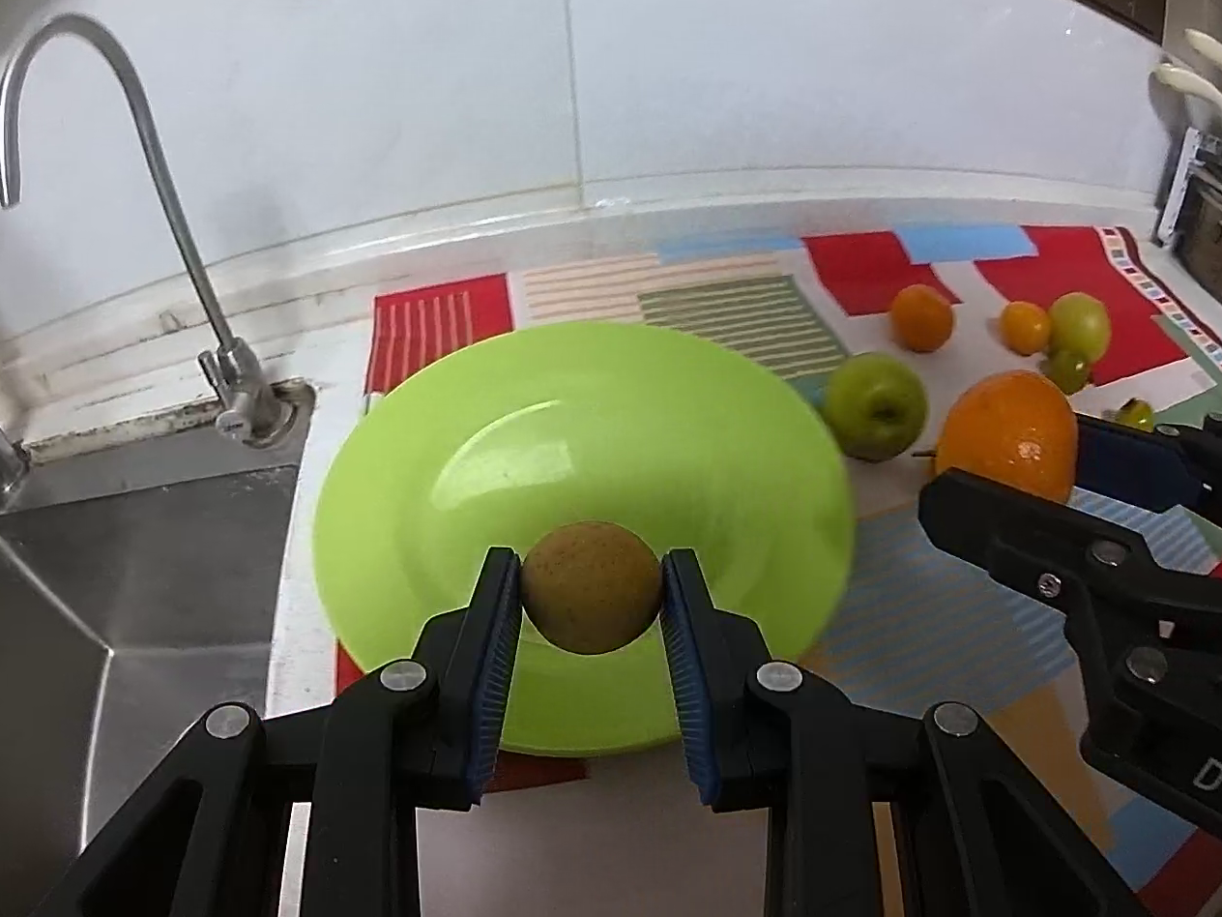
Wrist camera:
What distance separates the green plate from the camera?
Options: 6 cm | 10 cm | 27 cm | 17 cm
27 cm

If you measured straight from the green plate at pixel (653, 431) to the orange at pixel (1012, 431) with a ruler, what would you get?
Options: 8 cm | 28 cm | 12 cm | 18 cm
18 cm

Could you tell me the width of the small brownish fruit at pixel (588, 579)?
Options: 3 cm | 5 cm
3 cm

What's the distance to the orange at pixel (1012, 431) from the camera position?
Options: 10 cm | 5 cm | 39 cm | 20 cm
10 cm

